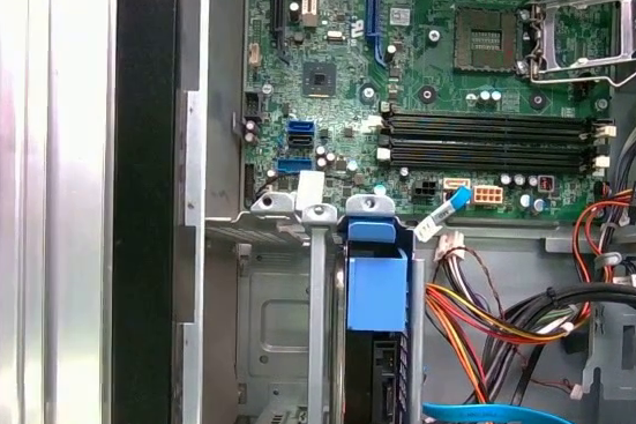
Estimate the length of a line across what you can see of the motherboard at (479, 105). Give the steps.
Physical span ≈ 24.3 cm
Edges: (245, 100), (608, 109)
Apparent span = √((608 - 245)² + (109 - 100)²) = 363 px
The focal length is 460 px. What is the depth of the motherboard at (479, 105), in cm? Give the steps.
Depth = focal length × physical span / apparent span = 460 × 24.3 / 363 = 30.8 cm
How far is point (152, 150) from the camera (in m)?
0.143
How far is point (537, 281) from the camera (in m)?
0.321
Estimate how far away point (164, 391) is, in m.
0.145
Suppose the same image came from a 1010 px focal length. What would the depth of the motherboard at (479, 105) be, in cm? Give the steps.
Depth = focal length × physical span / apparent span = 1010 × 24.3 / 363 = 67.6 cm
